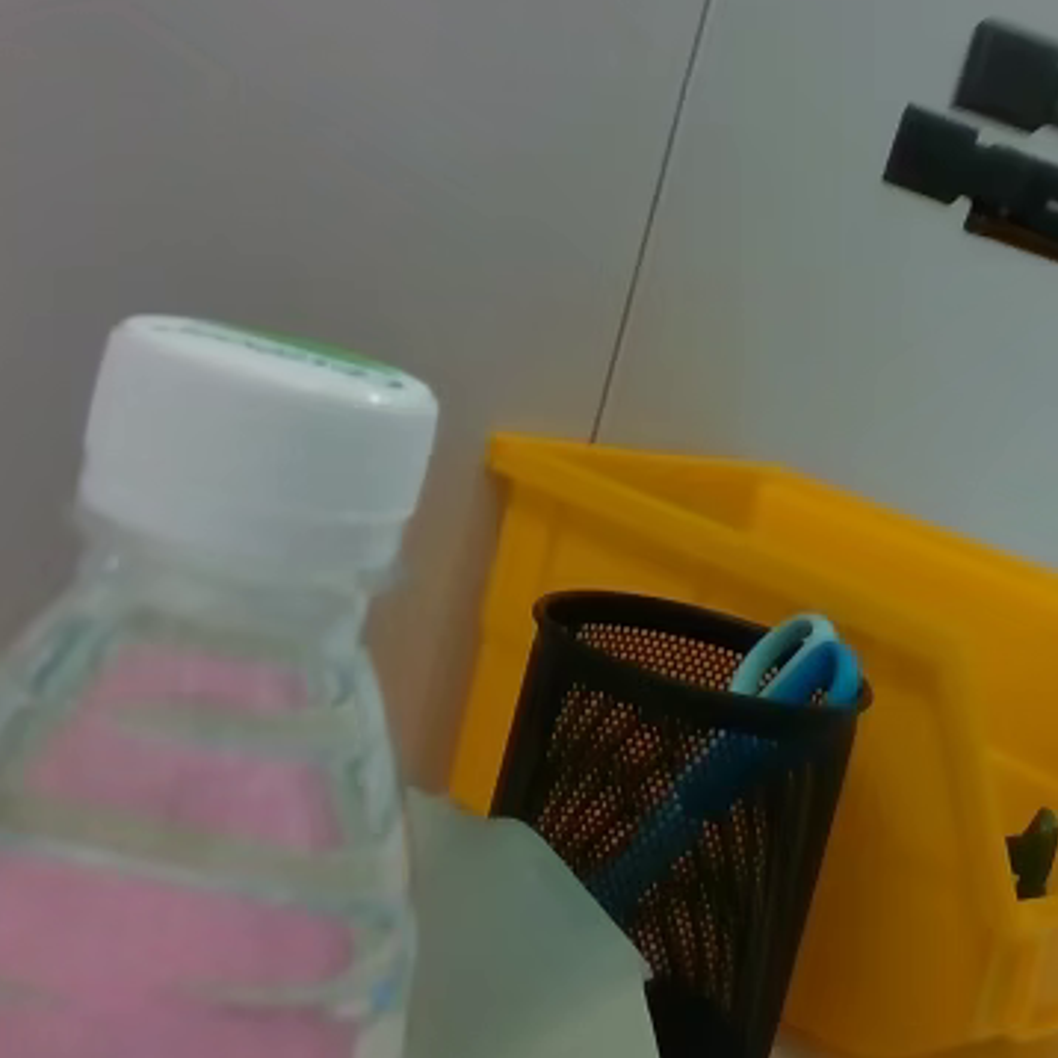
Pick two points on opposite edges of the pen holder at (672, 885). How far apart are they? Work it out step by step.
Physical span ~ 7.7 cm
Edges: (495, 810), (818, 882)
Span in the image = sqrt((818 - 495)**2 + (882 - 810)**2) = 331 px
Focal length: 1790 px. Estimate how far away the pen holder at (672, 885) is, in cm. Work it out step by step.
Distance = focal length * physical span / span in the image = 1790 * 7.7 / 331 = 41.6 cm
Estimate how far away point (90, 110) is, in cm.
42.9
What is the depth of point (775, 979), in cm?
41.9
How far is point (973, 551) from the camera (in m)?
0.599
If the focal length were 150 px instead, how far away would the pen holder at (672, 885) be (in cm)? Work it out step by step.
Distance = focal length * physical span / span in the image = 150 * 7.7 / 331 = 3.5 cm
